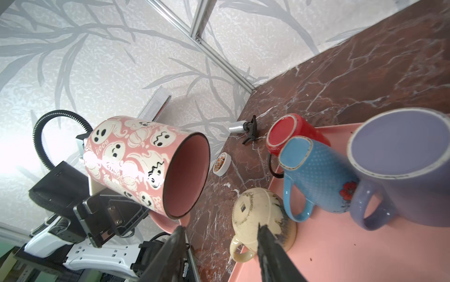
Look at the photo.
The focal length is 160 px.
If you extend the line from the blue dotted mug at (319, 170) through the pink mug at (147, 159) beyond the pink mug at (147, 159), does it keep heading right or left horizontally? left
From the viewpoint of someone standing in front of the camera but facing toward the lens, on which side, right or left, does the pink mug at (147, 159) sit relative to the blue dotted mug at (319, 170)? right
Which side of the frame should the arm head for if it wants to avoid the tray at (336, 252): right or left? left
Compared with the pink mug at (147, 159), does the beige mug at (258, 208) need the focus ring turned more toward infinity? yes
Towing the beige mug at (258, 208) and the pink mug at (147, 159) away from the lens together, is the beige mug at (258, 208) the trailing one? no
